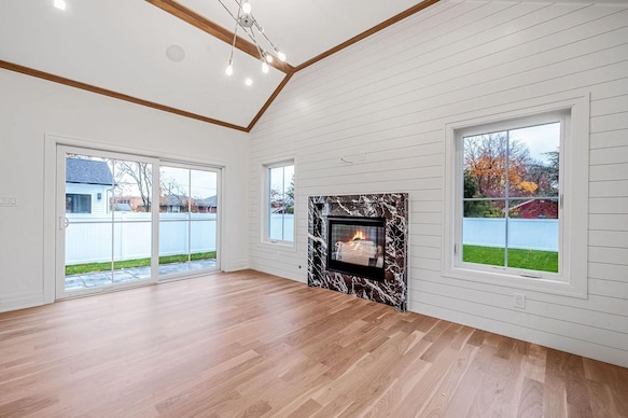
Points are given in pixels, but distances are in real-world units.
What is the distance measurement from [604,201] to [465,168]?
1.05 meters

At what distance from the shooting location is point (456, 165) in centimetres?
296

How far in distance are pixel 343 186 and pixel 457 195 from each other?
56.7 inches

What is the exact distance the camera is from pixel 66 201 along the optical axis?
334 cm

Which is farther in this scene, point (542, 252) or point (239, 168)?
point (239, 168)

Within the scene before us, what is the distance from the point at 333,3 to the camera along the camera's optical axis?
9.96ft

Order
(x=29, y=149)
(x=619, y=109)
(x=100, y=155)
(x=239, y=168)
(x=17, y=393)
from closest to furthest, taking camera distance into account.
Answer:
(x=17, y=393), (x=619, y=109), (x=29, y=149), (x=100, y=155), (x=239, y=168)

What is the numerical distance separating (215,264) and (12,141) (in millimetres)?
3151

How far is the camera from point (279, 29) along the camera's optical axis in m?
3.42

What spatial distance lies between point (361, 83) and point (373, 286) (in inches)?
104

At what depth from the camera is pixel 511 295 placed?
2.58m

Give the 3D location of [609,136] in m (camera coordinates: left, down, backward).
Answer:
(-2.26, -0.56, -2.19)

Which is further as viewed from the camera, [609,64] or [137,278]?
[137,278]

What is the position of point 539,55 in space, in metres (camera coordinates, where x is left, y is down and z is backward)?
(-1.96, -1.35, -2.46)

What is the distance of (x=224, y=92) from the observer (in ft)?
14.1

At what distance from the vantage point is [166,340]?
2.34m

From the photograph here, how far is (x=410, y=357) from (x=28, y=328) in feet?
11.5

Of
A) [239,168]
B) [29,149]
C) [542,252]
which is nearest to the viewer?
[542,252]

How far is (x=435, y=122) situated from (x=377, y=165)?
0.80 m

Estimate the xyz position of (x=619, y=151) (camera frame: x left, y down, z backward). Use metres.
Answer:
(-2.30, -0.44, -2.16)

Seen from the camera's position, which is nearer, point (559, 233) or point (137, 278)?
point (559, 233)

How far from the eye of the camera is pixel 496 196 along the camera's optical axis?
2.79 metres

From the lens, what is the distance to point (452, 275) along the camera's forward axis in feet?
9.48
